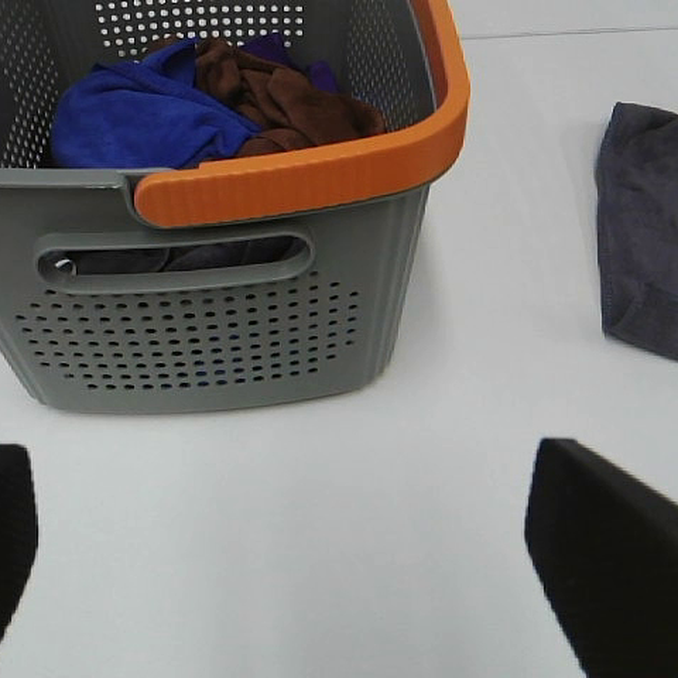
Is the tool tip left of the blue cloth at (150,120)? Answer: No
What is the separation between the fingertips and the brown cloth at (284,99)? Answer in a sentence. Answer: Measured from the fingertips, the brown cloth at (284,99) is 39.2 cm away.
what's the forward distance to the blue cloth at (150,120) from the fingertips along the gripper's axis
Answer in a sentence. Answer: The approach-axis offset between the TCP and the blue cloth at (150,120) is 39.5 cm.
